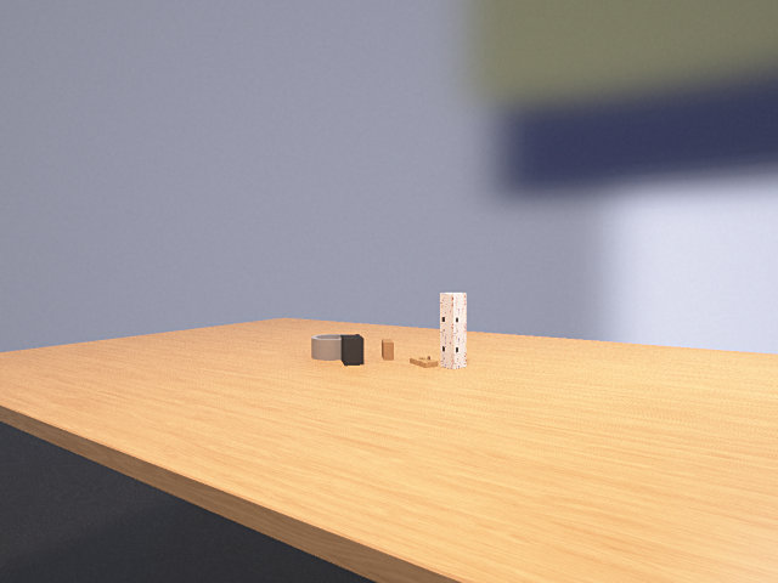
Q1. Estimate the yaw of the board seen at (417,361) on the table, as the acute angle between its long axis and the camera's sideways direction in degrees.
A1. 62°

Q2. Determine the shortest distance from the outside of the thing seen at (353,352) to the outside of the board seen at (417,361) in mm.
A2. 101mm

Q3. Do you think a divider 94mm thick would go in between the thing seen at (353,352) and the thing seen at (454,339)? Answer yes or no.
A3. yes

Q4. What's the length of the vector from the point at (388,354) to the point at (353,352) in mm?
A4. 99mm

